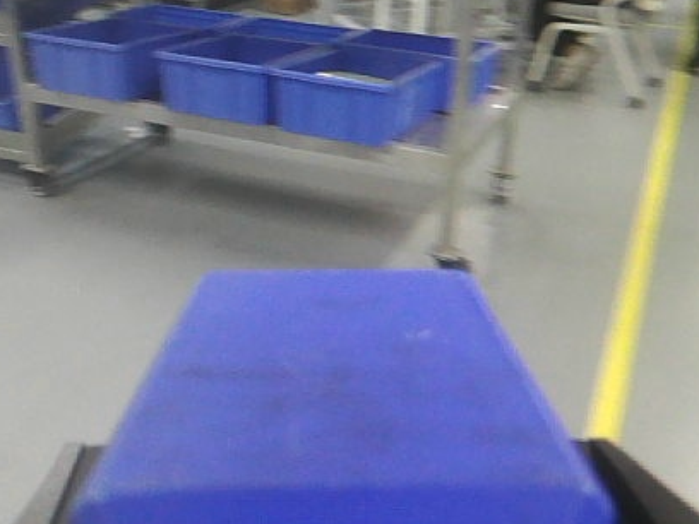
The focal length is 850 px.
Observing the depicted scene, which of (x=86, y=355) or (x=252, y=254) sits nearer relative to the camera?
(x=86, y=355)

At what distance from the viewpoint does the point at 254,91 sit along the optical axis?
2278mm

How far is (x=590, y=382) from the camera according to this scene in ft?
6.386

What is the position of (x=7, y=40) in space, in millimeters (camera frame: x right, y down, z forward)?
(-1037, -675, 2589)

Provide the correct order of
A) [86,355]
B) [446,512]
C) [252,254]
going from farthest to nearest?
[252,254] > [86,355] > [446,512]

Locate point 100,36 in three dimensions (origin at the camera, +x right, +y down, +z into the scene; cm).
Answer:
(-80.3, -72.7, 274.6)

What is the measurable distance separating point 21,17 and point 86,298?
35.65 inches

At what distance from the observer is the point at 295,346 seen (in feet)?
0.335

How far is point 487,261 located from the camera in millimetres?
2490

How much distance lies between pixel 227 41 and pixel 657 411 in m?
1.686

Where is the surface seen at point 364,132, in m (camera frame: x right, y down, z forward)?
(0.037, -0.335, 2.196)

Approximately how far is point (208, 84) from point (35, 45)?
0.599 m

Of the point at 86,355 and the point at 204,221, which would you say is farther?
the point at 204,221

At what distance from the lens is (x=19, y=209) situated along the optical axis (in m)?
2.779

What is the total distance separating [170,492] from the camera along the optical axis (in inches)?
2.97

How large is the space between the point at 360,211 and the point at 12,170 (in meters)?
1.297

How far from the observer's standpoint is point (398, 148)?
2.214 meters

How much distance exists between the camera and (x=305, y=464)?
0.080 meters

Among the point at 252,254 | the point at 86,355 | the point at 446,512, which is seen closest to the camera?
the point at 446,512

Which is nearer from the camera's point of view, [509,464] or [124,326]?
[509,464]

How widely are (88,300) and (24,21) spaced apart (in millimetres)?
919

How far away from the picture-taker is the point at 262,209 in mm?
2808

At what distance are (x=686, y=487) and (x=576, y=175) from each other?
1.647m
